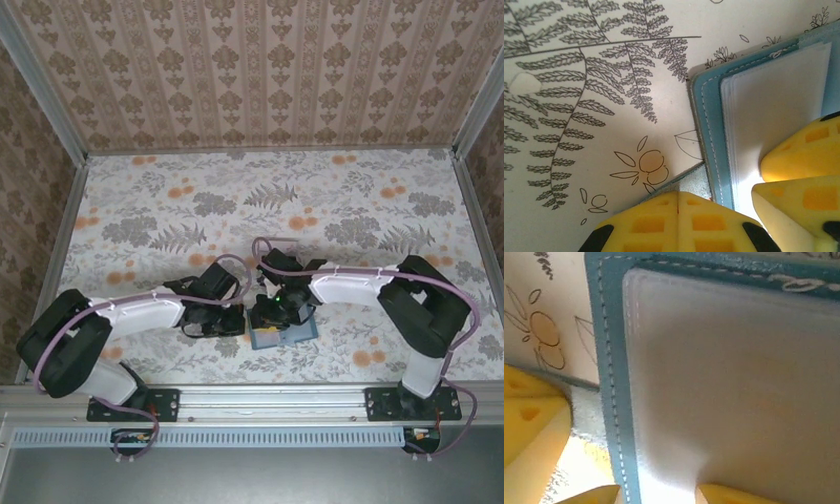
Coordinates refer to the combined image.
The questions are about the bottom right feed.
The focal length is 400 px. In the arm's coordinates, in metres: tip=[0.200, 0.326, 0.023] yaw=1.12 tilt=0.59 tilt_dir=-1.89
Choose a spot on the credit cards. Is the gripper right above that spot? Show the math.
Credit cards: pixel (778, 400)
Spot straight below the gripper: (675, 484)
Offset right in the image ≈ 0.021 m
Offset up in the image ≈ 0.033 m
Image right, in the arm's axes = (cos(yaw), sin(yaw)) = (cos(1.12), sin(1.12)) = (0.436, 0.900)
Image up, in the arm's axes = (-sin(yaw), cos(yaw)) = (-0.900, 0.436)
Move = offset right * image right + offset up * image up = 0.021 * (0.436, 0.900) + 0.033 * (-0.900, 0.436) = (-0.021, 0.033) m
New position = tip + move = (0.200, 0.326) + (-0.021, 0.033) = (0.179, 0.359) m
Length of the move = sqrt((-0.021)^2 + 0.033^2) = 0.039 m
Lined up (within 0.02 m)? 0.039 >= 0.02, so no
